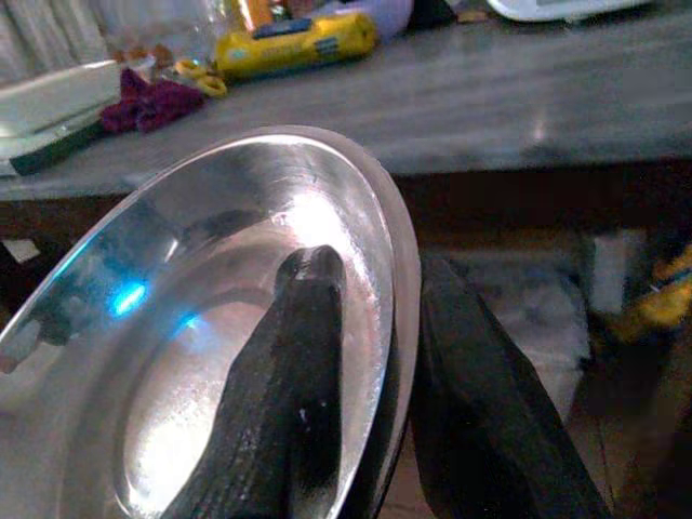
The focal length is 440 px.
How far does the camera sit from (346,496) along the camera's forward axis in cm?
6.4

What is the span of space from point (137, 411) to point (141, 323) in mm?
35

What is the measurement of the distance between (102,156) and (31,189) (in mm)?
84

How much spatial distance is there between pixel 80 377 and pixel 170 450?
51 mm

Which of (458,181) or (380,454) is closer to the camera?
(380,454)

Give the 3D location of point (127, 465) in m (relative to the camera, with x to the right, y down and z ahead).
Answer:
(-0.074, 0.071, 0.146)

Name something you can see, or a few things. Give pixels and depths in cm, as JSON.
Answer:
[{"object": "plate", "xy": [194, 357], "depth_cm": 16.2}]

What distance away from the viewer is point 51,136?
22.18 inches

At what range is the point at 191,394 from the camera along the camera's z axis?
0.152 meters

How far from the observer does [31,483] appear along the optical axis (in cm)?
14.3

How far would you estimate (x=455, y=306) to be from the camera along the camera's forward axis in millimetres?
71

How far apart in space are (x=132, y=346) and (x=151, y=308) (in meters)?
0.016

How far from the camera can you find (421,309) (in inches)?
2.95

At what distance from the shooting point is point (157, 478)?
13.8cm

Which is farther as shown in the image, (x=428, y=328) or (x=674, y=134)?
(x=674, y=134)

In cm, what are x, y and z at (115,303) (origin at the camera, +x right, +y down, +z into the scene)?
(-9.6, 2.0, 17.9)

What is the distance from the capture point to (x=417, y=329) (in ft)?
0.240

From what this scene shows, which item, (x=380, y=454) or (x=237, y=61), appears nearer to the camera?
(x=380, y=454)
